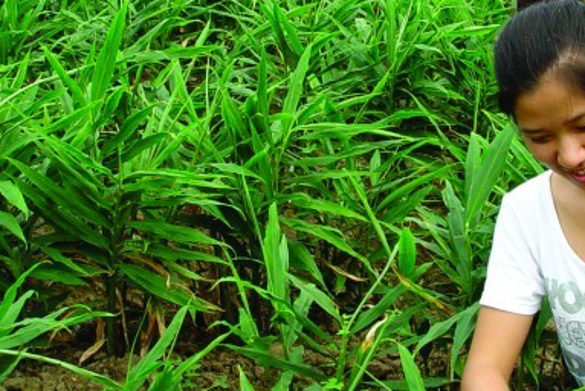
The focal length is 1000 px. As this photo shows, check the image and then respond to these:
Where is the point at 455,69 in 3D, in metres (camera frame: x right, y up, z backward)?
(0.40, 0.31, -2.45)

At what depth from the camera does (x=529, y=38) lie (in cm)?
123

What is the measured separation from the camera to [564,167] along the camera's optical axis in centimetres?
126

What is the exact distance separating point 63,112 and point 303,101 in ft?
1.87

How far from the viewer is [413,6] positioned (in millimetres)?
2640

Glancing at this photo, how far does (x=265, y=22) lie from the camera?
2725 mm

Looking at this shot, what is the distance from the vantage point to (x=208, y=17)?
3.04 metres

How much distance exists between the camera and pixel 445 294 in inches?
77.8

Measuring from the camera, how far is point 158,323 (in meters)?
1.83

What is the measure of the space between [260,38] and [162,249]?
1125 mm

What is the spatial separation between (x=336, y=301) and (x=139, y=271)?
0.42m

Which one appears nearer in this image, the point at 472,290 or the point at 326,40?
the point at 472,290

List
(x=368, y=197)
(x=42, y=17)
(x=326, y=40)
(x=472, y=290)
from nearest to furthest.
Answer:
1. (x=472, y=290)
2. (x=368, y=197)
3. (x=326, y=40)
4. (x=42, y=17)

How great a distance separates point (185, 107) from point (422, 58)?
62 cm

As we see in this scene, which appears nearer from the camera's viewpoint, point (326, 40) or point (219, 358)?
point (219, 358)

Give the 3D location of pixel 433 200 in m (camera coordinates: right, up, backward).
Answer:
(0.33, -0.01, -2.32)

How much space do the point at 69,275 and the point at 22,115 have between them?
32 centimetres

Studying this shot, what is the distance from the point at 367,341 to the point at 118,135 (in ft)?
2.07

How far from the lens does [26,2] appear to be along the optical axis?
2833 millimetres

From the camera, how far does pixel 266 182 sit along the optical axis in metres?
1.83

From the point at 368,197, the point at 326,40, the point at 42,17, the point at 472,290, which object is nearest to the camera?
the point at 472,290

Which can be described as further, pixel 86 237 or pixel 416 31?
pixel 416 31

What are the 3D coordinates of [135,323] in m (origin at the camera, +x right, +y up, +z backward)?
(-0.29, -0.23, -1.92)
